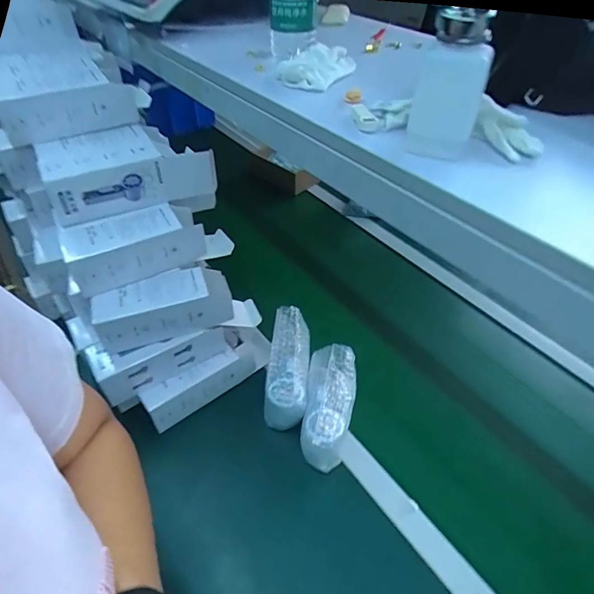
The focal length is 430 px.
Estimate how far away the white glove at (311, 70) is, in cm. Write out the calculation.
Opposite edges: (282, 82), (346, 49)
Actual span ≈ 9.0 cm
Span in pixels = sqrt((346 - 282)^2 + (82 - 49)^2) = 72 px
Distance from the camera = focal length * actual span / span in pixels = 430 * 9.0 / 72 = 53.8 cm
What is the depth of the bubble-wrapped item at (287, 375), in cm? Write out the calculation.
Opposite edges: (293, 306), (282, 431)
Actual span ≈ 21.5 cm
Span in pixels = sqrt((293 - 282)^2 + (431 - 306)^2) = 125 px
Distance from the camera = focal length * actual span / span in pixels = 430 * 21.5 / 125 = 74.0 cm
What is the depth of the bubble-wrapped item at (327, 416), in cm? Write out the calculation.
Opposite edges: (338, 344), (320, 472)
Actual span ≈ 21.2 cm
Span in pixels = sqrt((338 - 320)^2 + (472 - 344)^2) = 129 px
Distance from the camera = focal length * actual span / span in pixels = 430 * 21.2 / 129 = 70.7 cm
